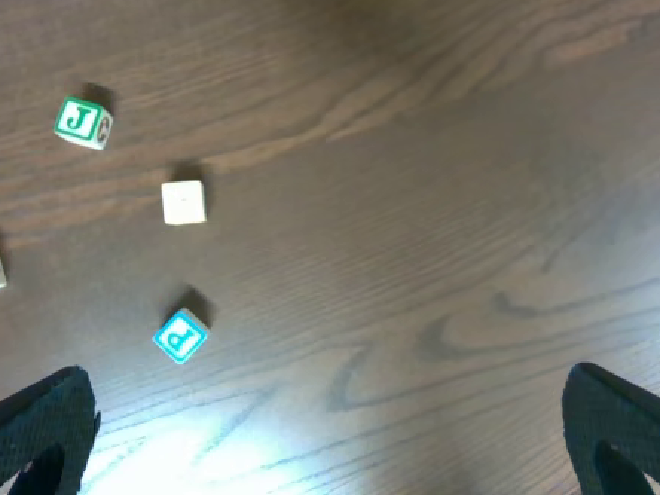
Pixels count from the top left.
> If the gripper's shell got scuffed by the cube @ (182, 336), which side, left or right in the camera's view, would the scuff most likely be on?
left
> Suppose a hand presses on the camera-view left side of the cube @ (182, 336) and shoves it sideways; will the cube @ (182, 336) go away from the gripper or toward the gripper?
toward the gripper
